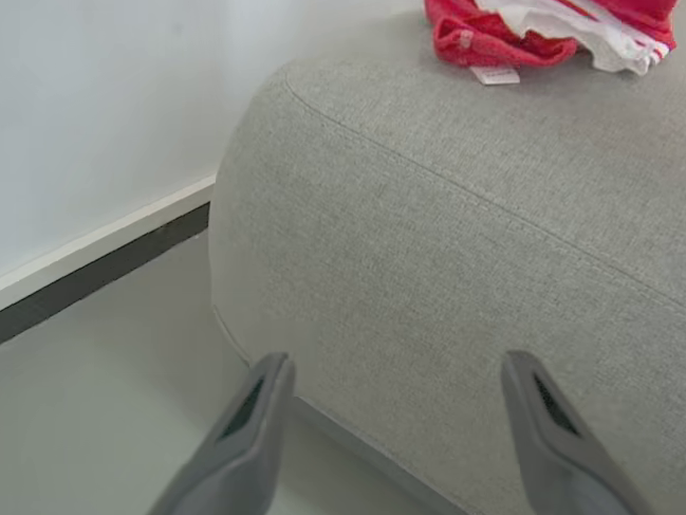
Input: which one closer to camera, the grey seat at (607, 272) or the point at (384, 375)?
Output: the grey seat at (607, 272)
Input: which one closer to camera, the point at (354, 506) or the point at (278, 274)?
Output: the point at (278, 274)
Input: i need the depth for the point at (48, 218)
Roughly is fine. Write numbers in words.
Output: five hundred twenty-five millimetres
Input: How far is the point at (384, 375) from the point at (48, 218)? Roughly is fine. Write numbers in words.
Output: three hundred eighty-one millimetres
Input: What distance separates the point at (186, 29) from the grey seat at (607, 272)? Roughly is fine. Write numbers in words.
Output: four hundred seventy-eight millimetres
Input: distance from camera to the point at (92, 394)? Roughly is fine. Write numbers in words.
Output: five hundred eight millimetres
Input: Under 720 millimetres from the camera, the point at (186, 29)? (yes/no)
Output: yes
